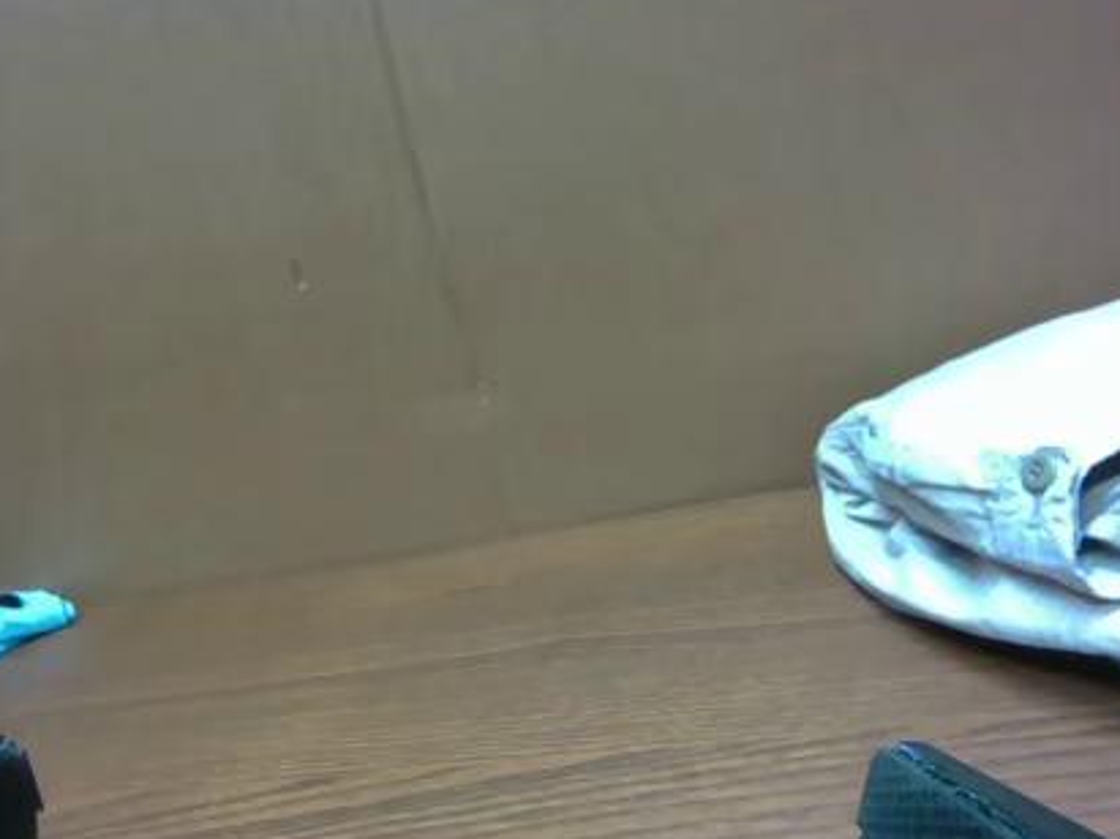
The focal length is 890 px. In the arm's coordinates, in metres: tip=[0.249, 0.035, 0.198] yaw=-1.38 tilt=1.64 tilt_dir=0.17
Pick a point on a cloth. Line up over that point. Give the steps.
Cloth: pixel (1075, 488)
Going straight down, the gripper lands: below the image
Error right in the image ~ 0.215 m
Error up in the image ~ 0.239 m
Image right, in the arm's axes = (cos(yaw), sin(yaw)) = (cos(-1.38), sin(-1.38)) = (0.190, -0.982)
Image up, in the arm's axes = (-sin(yaw), cos(yaw)) = (0.982, 0.190)
Move = error right * image right + error up * image up = 0.215 * (0.190, -0.982) + 0.239 * (0.982, 0.190) = (0.276, -0.166) m
New position = tip + move = (0.249, 0.035) + (0.276, -0.166) = (0.525, -0.131) m
Length of the move = sqrt(0.276**2 + (-0.166)**2) = 0.322 m
Lined up before the move (within 0.02 m)? 0.322 >= 0.02, so no
